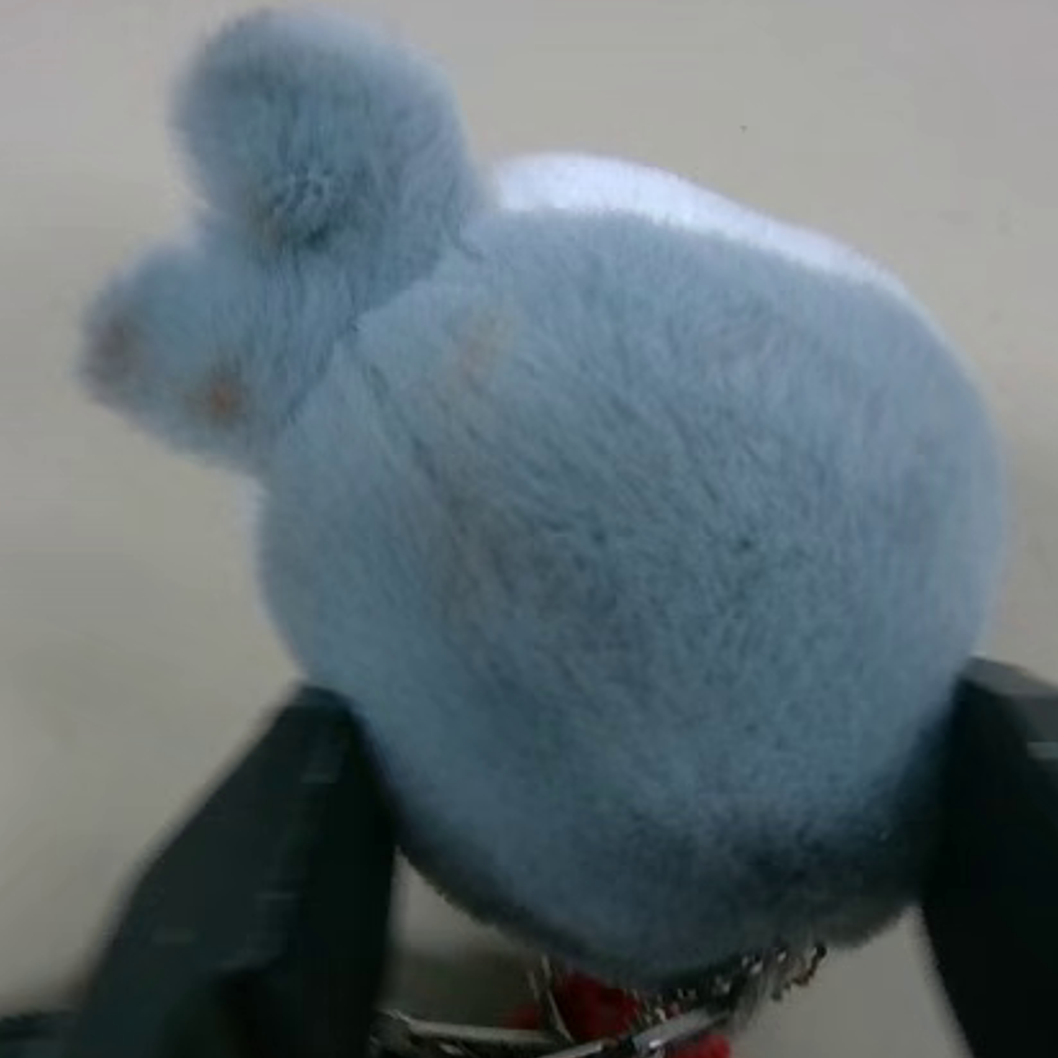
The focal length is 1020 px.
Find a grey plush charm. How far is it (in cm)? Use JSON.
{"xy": [589, 553], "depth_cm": 7.2}
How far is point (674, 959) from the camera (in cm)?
8.0
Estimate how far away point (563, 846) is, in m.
0.078
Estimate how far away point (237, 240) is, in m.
0.084
